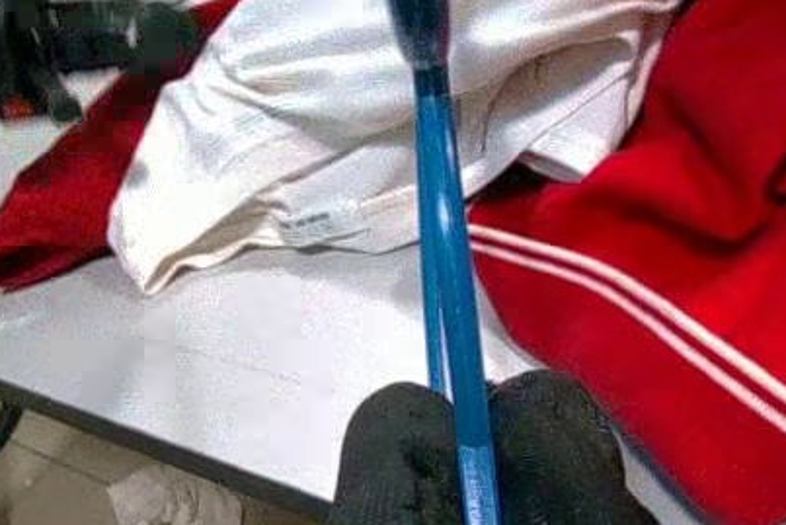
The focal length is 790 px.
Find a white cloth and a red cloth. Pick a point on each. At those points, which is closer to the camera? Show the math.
White cloth: at (279, 145), depth ≈ 30.7 cm
Red cloth: at (49, 225), depth ≈ 36.1 cm
Compare the depths: 30.7 < 36.1
Closer: white cloth
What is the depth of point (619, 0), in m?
0.256
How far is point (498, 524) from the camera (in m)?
0.072
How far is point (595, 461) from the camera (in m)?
0.076
